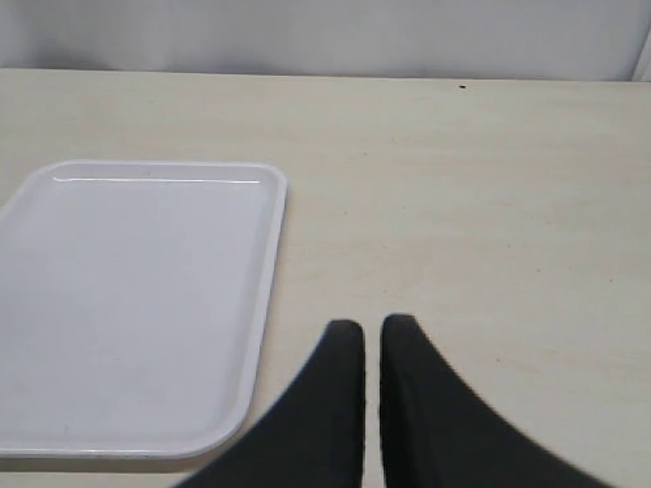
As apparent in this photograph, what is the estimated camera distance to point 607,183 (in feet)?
1.74

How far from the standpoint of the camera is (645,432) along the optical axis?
1.113 feet

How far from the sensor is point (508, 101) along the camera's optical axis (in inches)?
25.82

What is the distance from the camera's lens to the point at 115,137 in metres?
0.60

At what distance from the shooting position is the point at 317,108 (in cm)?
64.2

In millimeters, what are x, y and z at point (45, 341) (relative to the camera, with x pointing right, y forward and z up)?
(-166, 393, -57)

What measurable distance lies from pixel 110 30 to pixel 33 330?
0.43 metres

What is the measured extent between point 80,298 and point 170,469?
146mm

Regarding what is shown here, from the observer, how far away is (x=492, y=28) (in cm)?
66.9

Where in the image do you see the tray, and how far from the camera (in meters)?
[115, 305], 0.416 meters

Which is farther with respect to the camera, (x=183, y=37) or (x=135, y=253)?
(x=183, y=37)

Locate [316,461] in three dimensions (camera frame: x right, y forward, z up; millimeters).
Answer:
(-1, 70, -23)

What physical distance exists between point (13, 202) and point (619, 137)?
521 millimetres

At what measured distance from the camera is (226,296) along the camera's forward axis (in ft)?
1.39

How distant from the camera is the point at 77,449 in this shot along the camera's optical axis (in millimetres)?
326

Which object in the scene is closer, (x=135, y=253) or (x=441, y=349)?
(x=441, y=349)

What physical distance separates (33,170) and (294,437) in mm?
542

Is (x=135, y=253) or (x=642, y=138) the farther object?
(x=642, y=138)
